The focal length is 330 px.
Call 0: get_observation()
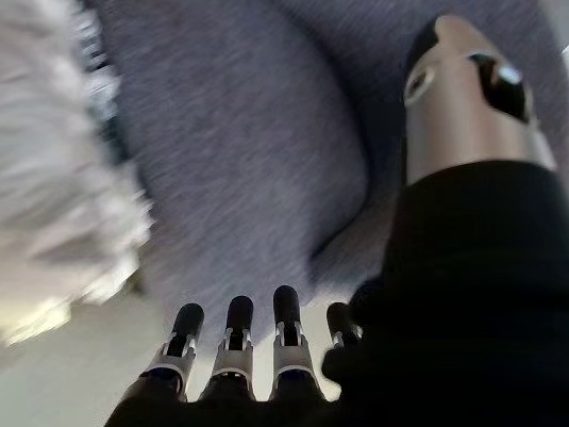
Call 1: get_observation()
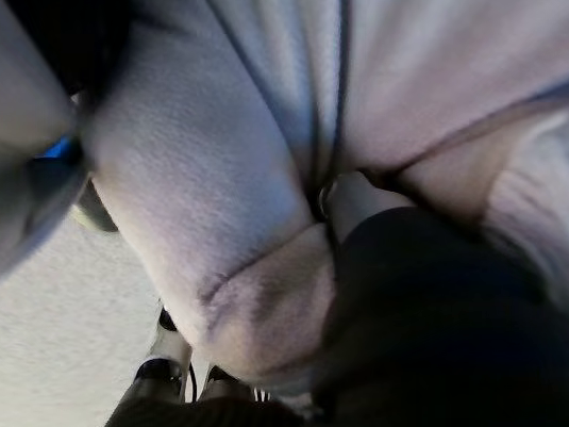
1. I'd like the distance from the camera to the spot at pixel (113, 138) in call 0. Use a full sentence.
The spot at pixel (113, 138) in call 0 sits 36.0 centimetres from the camera.
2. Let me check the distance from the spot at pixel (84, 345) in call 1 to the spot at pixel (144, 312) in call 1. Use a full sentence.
A string stretched from the spot at pixel (84, 345) in call 1 to the spot at pixel (144, 312) in call 1 would measure 7.3 centimetres.
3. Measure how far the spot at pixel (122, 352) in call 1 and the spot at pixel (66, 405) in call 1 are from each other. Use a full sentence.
In the real scene, the spot at pixel (122, 352) in call 1 and the spot at pixel (66, 405) in call 1 are separated by 8.4 centimetres, point to point.
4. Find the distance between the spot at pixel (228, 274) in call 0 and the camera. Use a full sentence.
The spot at pixel (228, 274) in call 0 lies at roughly 37.4 centimetres from the camera.
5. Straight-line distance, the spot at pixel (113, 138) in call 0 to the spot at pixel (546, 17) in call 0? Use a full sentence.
The 3D distance between the spot at pixel (113, 138) in call 0 and the spot at pixel (546, 17) in call 0 comes to 79.6 centimetres.
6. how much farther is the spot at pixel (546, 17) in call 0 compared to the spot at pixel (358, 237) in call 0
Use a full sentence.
Seen from the camera, the spot at pixel (546, 17) in call 0 lies further off than the spot at pixel (358, 237) in call 0 by about 17.4 centimetres.
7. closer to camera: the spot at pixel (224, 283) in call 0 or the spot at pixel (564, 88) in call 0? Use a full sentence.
Depth-wise, of the spot at pixel (224, 283) in call 0 and the spot at pixel (564, 88) in call 0, the nearer is the spot at pixel (224, 283) in call 0.
